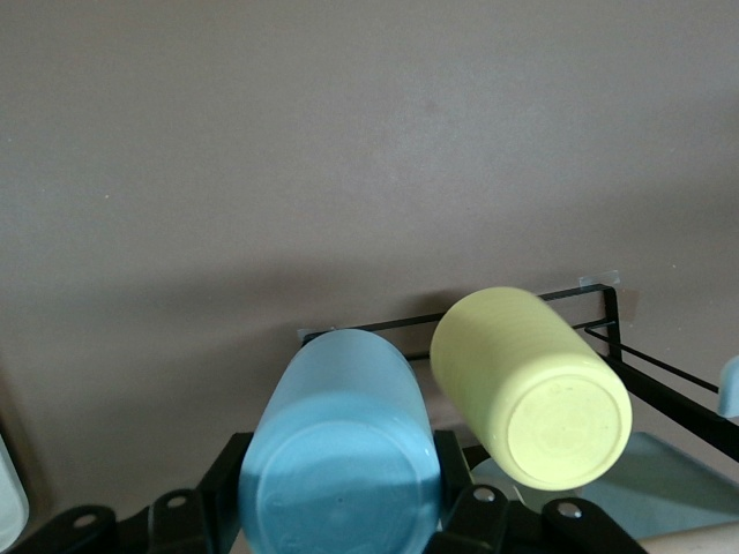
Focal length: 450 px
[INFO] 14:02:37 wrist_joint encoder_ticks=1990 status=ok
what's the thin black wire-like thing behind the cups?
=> It looks like a black metal rack or frame against the wall.
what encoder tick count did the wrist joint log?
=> 1990 ticks
Does the spot at pixel (706, 111) lie beyond 20 centimetres of the camera? True or false?
=> true
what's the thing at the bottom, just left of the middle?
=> It's a light blue plastic cup with its base facing the camera.
Let me know the depth of the spot at pixel (185, 77). Round it.
=> 29 centimetres
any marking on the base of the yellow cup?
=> Yes, there's a circular ring on its base.
